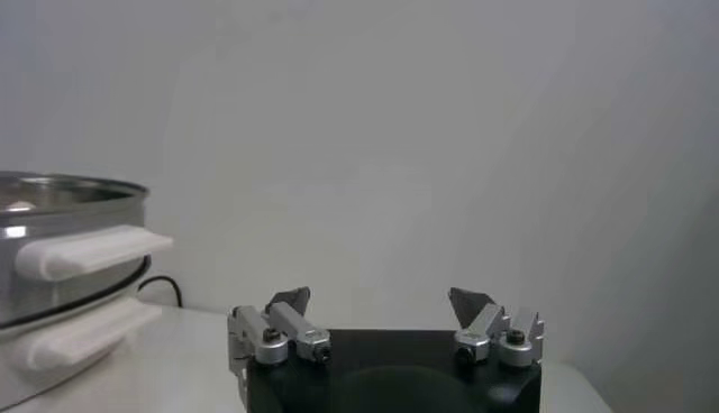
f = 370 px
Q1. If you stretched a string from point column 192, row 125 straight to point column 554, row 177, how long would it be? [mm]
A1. It comes to 572 millimeters.

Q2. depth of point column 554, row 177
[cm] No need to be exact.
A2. 54 centimeters or so.

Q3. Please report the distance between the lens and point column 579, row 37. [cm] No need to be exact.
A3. I'd estimate 51 centimeters.

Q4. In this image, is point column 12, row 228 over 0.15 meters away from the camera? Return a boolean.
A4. true

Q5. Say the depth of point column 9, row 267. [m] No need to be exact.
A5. The depth is 0.21 meters.

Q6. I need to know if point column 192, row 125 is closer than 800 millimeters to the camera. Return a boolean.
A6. true

